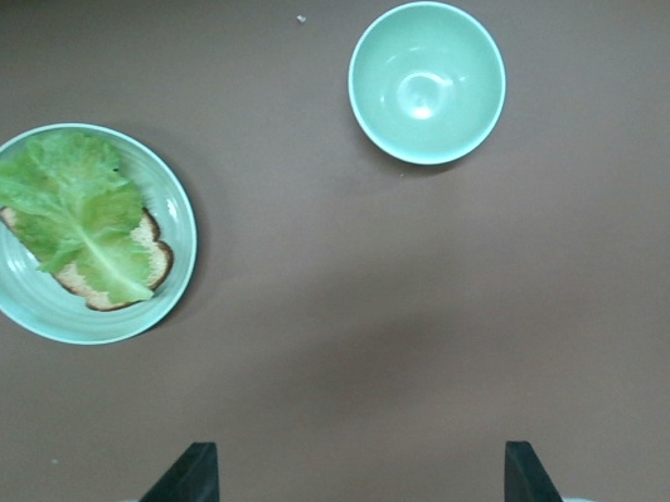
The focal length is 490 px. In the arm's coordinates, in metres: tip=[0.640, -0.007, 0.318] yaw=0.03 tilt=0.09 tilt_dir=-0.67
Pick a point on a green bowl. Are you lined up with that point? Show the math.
Green bowl: pixel (427, 81)
Going straight down, the gripper lands at: (359, 283)
Offset right in the image: about 0.069 m
Offset up in the image: about 0.190 m
Image right, in the arm's axes = (cos(yaw), sin(yaw)) = (cos(0.03), sin(0.03)) = (1.000, 0.030)
Image up, in the arm's axes = (-sin(yaw), cos(yaw)) = (-0.030, 1.000)
Move = offset right * image right + offset up * image up = 0.069 * (1.000, 0.030) + 0.190 * (-0.030, 1.000) = (0.063, 0.192) m
Goal = tip + move = (0.640, -0.007) + (0.063, 0.192) = (0.703, 0.185) m
Distance to move = sqrt(0.063^2 + 0.192^2) = 0.202 m
Lined up (within 0.02 m)? 0.202 >= 0.02, so no
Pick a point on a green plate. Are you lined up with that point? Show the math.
Green plate: pixel (38, 320)
Going straight down, the gripper lands at: (359, 283)
Offset right in the image: about -0.298 m
Offset up in the image: about -0.019 m
Image right, in the arm's axes = (cos(yaw), sin(yaw)) = (cos(0.03), sin(0.03)) = (1.000, 0.030)
Image up, in the arm's axes = (-sin(yaw), cos(yaw)) = (-0.030, 1.000)
Move = offset right * image right + offset up * image up = -0.298 * (1.000, 0.030) + (-0.019) * (-0.030, 1.000) = (-0.297, -0.028) m
Goal = tip + move = (0.640, -0.007) + (-0.297, -0.028) = (0.343, -0.035) m
Distance to move = sqrt((-0.297)^2 + (-0.028)^2) = 0.298 m
Lined up (within 0.02 m)? 0.298 >= 0.02, so no
